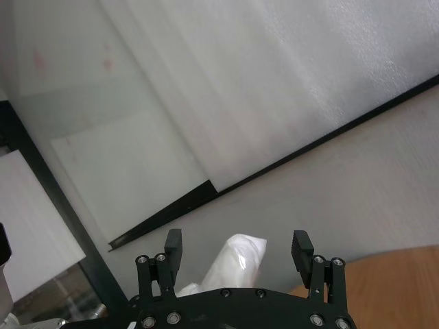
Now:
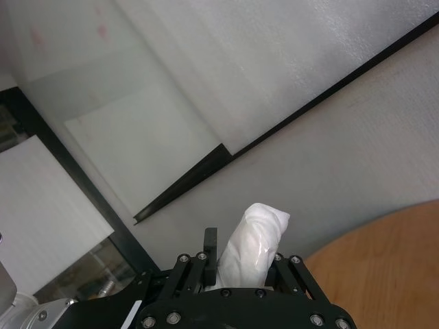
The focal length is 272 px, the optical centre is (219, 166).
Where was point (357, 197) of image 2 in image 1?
[329, 242]
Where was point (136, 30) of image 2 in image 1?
[141, 69]
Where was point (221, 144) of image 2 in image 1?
[208, 180]
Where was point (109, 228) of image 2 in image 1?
[81, 253]
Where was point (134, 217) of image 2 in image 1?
[110, 243]
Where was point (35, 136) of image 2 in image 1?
[17, 150]
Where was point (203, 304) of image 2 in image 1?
on the gripper
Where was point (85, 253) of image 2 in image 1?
[50, 279]
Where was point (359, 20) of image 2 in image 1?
[336, 93]
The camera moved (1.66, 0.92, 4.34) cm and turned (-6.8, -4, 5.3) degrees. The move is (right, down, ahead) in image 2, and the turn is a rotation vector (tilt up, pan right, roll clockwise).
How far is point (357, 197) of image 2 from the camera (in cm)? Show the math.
In image 1: (329, 242)
Lens distortion: small
Without the rotation = (329, 242) rotated by (6.8, 4, -5.3) degrees = (354, 199)
Disparity in x = 354 − 357 = -3 px, too small to triangulate
Estimated depth ≈ 53.6 cm
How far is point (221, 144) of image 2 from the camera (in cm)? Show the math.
In image 1: (208, 180)
Lens distortion: small
Without the rotation = (208, 180) rotated by (6.8, 4, -5.3) degrees = (227, 148)
Disparity in x = 227 − 221 = 6 px, too small to triangulate
Estimated depth ≈ 72.0 cm
